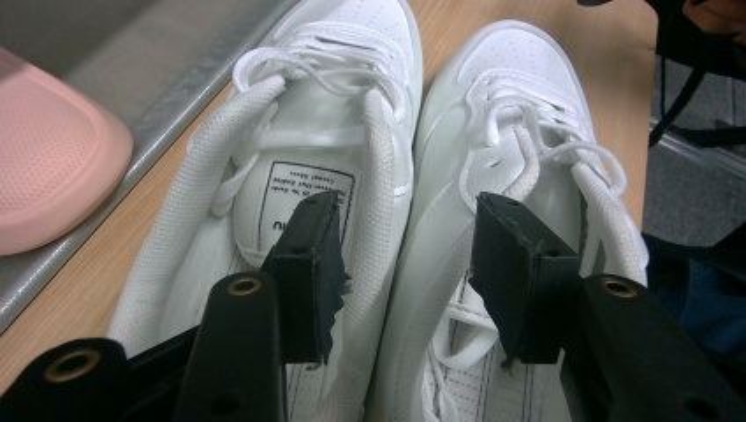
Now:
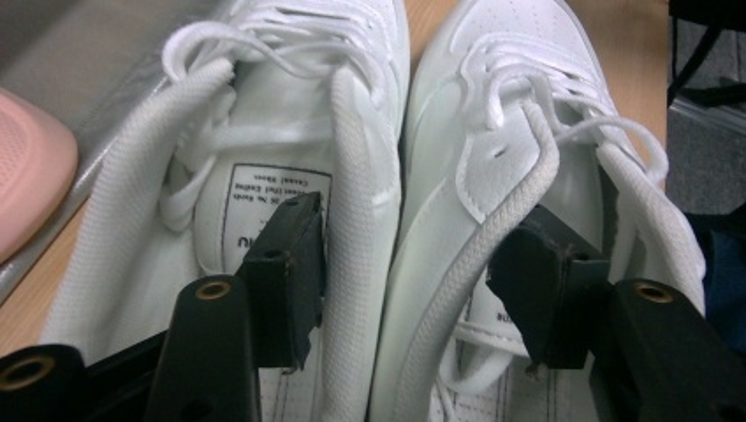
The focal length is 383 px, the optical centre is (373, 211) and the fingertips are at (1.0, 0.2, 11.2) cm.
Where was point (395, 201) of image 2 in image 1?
[409, 195]
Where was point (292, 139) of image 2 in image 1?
[326, 143]
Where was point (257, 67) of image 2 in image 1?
[296, 84]
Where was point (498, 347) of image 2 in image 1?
[486, 326]
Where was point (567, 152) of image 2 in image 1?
[550, 170]
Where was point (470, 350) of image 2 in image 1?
[462, 328]
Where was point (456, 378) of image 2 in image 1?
[448, 354]
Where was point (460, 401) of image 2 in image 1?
[450, 376]
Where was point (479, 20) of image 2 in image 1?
[484, 56]
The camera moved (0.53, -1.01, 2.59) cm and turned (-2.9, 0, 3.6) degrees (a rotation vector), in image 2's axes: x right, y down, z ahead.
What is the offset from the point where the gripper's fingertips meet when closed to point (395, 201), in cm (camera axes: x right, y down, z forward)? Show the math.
In image 1: (409, 195)
Lens distortion: small
With the camera's turn undone = (409, 195) rotated by (2.9, 0, -3.6) degrees = (407, 173)
Parallax in y = 173 - 201 = -28 px
Pixels from centre = 173 - 211 = -38 px
Depth = (focal length · move down - pixels from centre · move ahead) / parallax = (383 · (-1.01) - (-38) · 2.59) / (-28) = (-386.83 - (-98.42)) / (-28) = -288.41 / (-28) = 10.3 cm
Right of the camera = (x - centre x) · depth / focal length = (395 - 373) · 10.3 / 383 = 0.6 cm
Down from the camera = (y - centre y) · depth / focal length = (201 - 211) · 10.3 / 383 = -0.3 cm
From the fingertips = (right, down, depth) - fingertips = (0.6, -0.3, 10.3) - (1.0, 0.2, 11.2) = (-0.4, -0.5, -0.9) cm
Between the fingers? yes
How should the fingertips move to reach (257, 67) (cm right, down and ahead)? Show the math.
In image 1: (296, 84)
Lens distortion: small
With the camera's turn undone = (296, 84) rotated by (2.9, 0, -3.6) degrees = (286, 67)
Parallax in x = 286 - 257 = 29 px
Pixels from centre = 286 - 373 = -87 px
Depth = (focal length · move right - pixels from centre · move ahead) / parallax = (383 · 0.53 - (-87) · 2.59) / 29 = (202.99 - (-225.33)) / 29 = 428.32 / 29 = 14.8 cm
Right of the camera = (x - centre x) · depth / focal length = (257 - 373) · 14.8 / 383 = -4.5 cm
Down from the camera = (y - centre y) · depth / focal length = (67 - 211) · 14.8 / 383 = -5.6 cm
From the fingertips = (right, down, depth) - fingertips = (-4.5, -5.6, 14.8) - (1.0, 0.2, 11.2) = (-5.5, -5.8, 3.6) cm
Between the fingers? no
